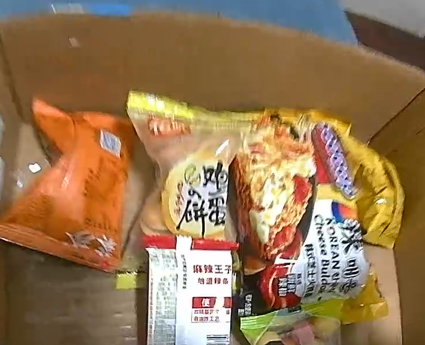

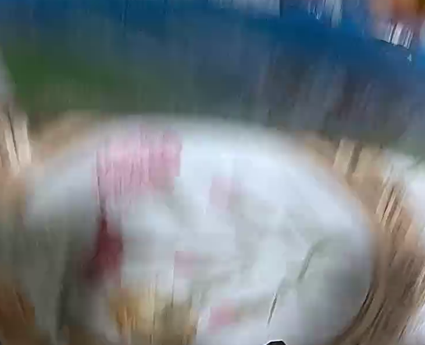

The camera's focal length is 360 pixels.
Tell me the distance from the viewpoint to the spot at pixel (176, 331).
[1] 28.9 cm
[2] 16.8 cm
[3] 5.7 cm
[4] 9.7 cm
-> 2
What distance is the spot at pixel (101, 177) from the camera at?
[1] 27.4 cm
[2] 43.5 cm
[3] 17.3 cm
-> 3
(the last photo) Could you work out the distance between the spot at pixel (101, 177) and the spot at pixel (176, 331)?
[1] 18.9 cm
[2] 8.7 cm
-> 2
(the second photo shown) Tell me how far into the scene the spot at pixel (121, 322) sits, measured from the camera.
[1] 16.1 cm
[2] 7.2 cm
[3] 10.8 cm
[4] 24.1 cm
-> 1
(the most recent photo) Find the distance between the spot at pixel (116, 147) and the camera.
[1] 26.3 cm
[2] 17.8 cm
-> 2
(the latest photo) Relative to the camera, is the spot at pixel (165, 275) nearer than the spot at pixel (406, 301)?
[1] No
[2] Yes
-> 2
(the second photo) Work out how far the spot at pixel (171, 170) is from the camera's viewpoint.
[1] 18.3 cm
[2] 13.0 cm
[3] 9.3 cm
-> 1
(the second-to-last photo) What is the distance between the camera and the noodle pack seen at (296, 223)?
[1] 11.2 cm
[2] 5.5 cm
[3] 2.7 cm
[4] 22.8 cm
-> 4
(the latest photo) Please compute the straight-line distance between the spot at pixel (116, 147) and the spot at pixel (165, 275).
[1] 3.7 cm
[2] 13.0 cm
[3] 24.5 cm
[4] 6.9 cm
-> 4
